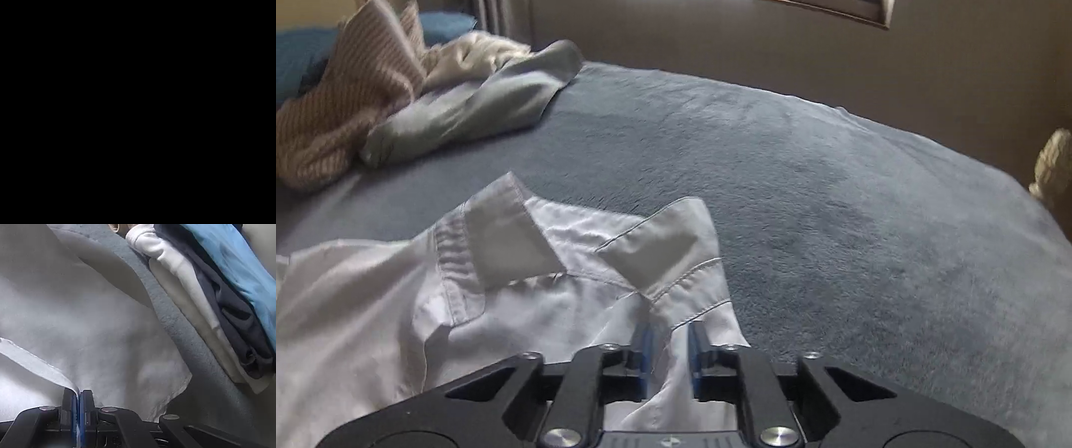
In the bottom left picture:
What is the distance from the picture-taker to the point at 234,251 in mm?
378

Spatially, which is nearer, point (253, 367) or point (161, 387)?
point (161, 387)

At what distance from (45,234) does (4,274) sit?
0.056 metres

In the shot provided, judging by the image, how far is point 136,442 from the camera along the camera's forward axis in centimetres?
7.9

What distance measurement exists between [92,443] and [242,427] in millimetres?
289

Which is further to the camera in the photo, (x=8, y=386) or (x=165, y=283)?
(x=165, y=283)

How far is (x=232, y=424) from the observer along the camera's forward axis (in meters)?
0.319

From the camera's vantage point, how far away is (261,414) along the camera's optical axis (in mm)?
394

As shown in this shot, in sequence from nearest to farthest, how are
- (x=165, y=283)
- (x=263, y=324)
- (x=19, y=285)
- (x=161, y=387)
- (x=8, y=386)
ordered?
(x=8, y=386) → (x=19, y=285) → (x=161, y=387) → (x=263, y=324) → (x=165, y=283)

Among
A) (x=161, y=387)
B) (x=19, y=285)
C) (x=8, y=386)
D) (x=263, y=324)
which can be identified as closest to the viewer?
(x=8, y=386)

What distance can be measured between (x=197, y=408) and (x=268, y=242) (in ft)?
4.024

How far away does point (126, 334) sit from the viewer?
0.222m

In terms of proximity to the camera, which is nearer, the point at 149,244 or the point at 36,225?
the point at 36,225

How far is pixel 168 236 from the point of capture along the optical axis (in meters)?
0.370

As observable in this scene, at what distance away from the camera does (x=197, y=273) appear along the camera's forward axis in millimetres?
359

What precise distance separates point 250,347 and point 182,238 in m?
0.165

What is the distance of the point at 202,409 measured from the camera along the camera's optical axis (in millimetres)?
293

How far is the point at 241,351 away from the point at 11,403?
28.5 centimetres

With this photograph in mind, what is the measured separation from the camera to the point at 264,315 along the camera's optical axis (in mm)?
327

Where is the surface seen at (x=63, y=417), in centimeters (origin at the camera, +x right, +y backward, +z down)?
(-2.8, -10.3, 3.2)

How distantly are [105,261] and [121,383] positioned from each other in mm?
116

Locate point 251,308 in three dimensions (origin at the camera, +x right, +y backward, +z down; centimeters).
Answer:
(14.3, -33.1, -3.4)

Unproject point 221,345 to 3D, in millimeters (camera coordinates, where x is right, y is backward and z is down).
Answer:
(116, -375, 13)
